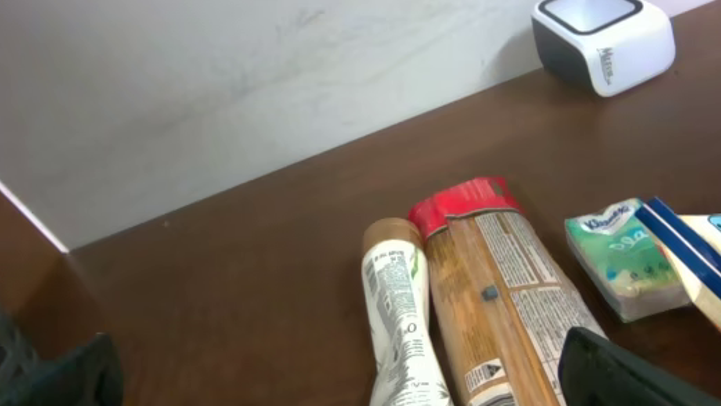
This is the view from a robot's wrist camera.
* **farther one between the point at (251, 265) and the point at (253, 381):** the point at (251, 265)
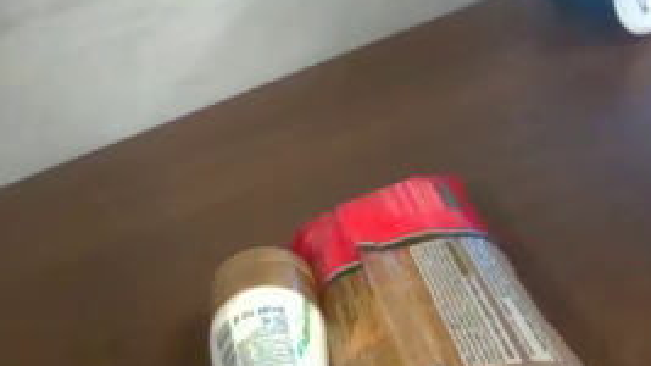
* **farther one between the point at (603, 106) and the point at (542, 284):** the point at (603, 106)
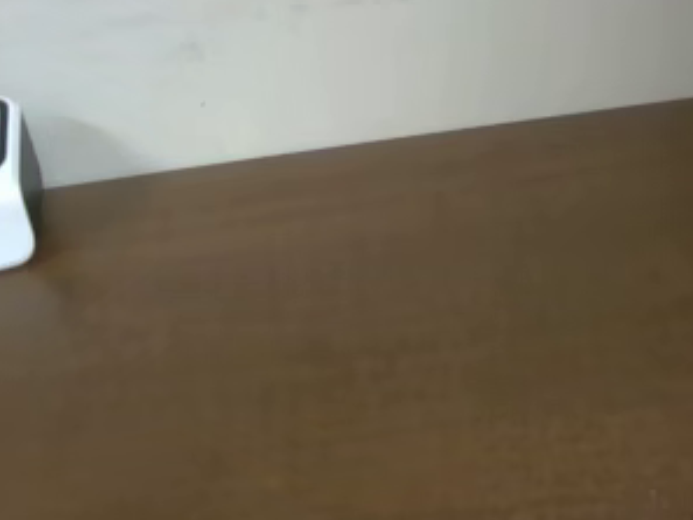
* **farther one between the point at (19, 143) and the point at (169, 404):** the point at (19, 143)
